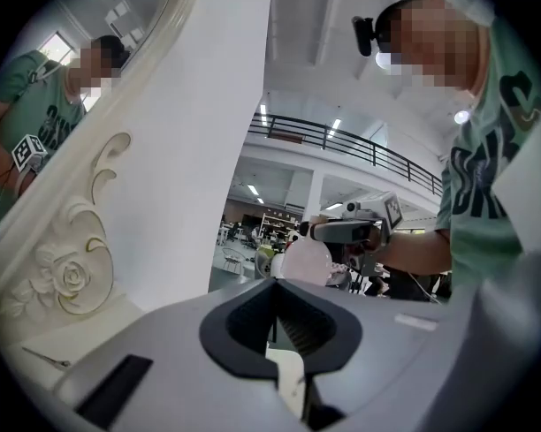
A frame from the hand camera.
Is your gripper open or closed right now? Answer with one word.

Open

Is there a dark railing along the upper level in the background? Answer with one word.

Yes

Depth of the spot at (305,261) from the viewer? Reply in plain English.

The camera depth at the spot at (305,261) is 0.191 metres.

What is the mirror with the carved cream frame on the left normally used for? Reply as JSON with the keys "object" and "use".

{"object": "mirror", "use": "seeing your own reflection"}

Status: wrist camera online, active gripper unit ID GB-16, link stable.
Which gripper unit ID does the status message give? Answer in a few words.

Gripper unit GB-16

Which has the larger distance to the camera, point (272,117) or point (305,246)? Reply in plain English.

Looking at point (272,117) and point (305,246), the one further back is point (272,117).

